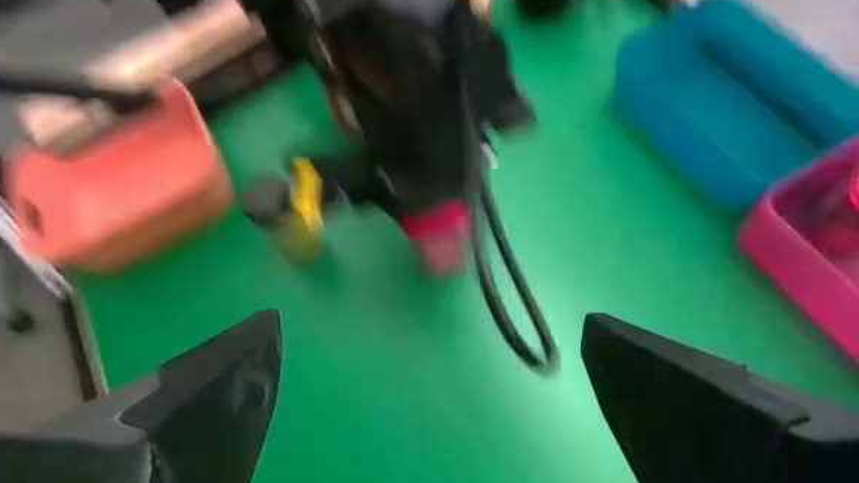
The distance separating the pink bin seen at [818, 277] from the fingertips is 42.3 cm.
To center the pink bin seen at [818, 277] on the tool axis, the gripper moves 32.8 cm to the right and 9.8 cm down.
